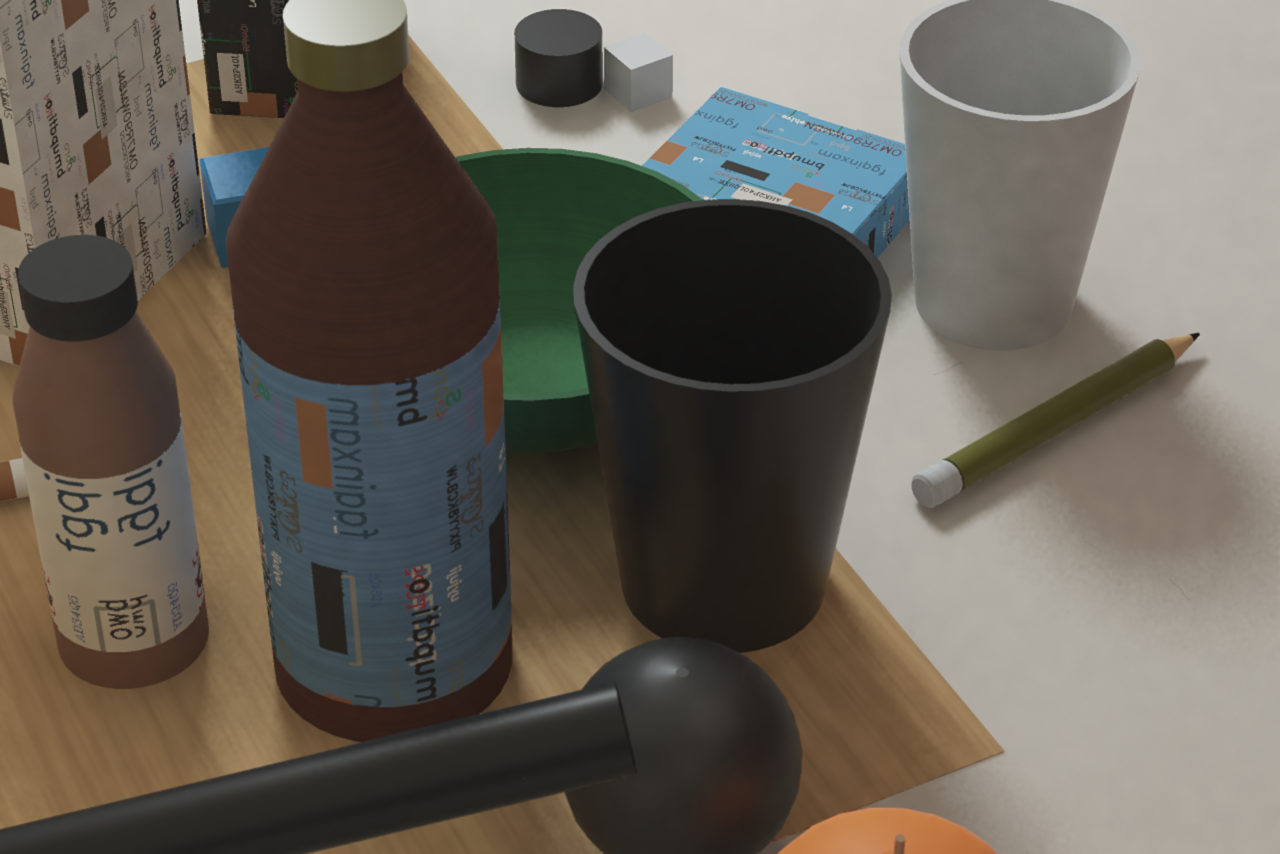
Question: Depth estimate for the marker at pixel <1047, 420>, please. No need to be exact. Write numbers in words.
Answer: eighty-eight centimetres

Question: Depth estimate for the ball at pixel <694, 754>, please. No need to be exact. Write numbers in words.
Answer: seventy-one centimetres

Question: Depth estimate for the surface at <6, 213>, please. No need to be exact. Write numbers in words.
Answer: eighty-eight centimetres

